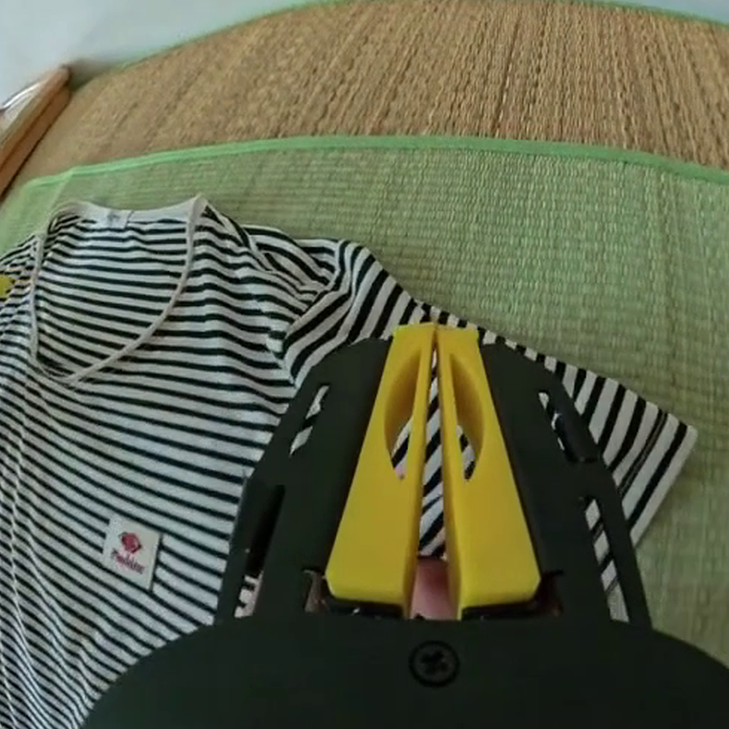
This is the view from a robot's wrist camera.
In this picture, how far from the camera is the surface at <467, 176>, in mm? About 288 mm.
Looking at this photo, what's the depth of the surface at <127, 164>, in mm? About 458 mm.
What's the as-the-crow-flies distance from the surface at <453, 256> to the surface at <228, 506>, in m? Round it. About 0.22 m.
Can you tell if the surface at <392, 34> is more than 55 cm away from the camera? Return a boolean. False
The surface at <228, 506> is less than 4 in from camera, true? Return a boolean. False
